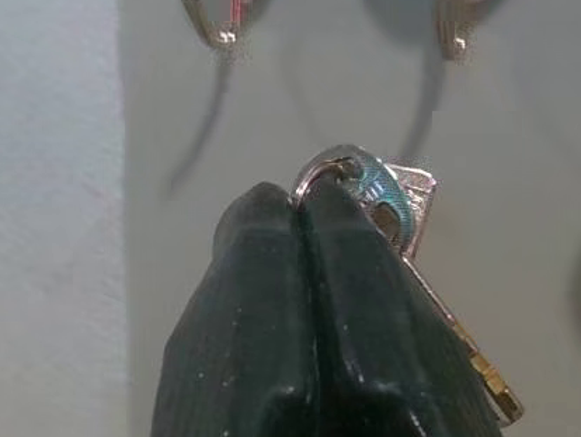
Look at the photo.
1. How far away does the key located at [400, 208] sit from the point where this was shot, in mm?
Approximately 115 millimetres.
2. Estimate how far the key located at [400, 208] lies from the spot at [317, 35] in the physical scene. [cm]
Straight line: 6 centimetres.
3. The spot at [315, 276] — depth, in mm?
I'd say 72 millimetres.
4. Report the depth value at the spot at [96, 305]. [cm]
23 centimetres from the camera.
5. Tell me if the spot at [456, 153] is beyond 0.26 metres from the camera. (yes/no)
No
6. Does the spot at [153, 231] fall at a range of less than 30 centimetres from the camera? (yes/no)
Yes
